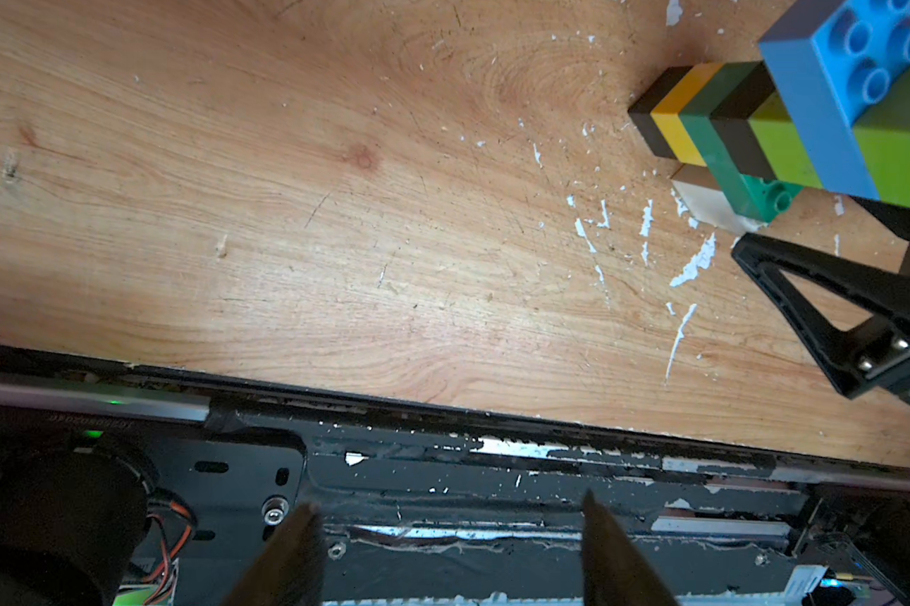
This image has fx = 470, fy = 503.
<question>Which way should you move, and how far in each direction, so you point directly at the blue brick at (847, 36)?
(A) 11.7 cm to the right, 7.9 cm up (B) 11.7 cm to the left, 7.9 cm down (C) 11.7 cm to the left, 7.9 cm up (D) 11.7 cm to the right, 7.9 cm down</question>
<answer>(A) 11.7 cm to the right, 7.9 cm up</answer>
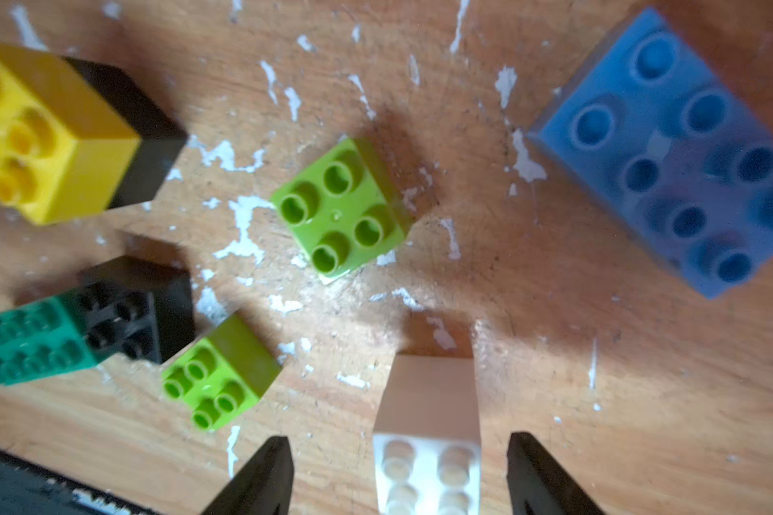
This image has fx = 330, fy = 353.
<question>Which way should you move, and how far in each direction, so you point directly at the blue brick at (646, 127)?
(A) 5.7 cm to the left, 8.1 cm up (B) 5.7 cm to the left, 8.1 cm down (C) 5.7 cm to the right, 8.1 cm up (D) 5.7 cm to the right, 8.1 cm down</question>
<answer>(C) 5.7 cm to the right, 8.1 cm up</answer>
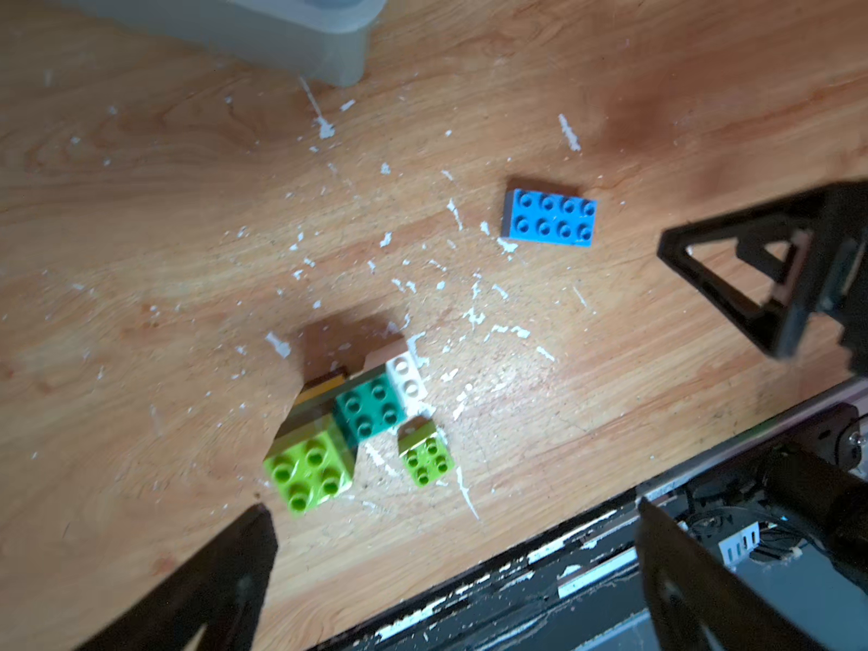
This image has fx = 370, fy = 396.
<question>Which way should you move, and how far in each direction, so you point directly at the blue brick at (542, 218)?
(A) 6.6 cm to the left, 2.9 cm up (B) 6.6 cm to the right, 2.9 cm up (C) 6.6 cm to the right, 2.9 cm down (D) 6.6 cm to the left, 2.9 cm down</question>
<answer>(B) 6.6 cm to the right, 2.9 cm up</answer>
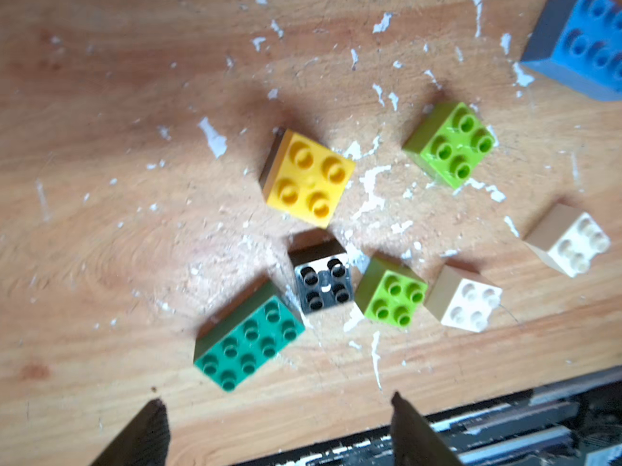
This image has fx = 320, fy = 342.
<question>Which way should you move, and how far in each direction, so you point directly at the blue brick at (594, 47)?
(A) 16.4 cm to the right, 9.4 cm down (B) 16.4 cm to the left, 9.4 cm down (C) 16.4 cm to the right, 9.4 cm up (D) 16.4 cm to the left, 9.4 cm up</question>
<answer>(C) 16.4 cm to the right, 9.4 cm up</answer>
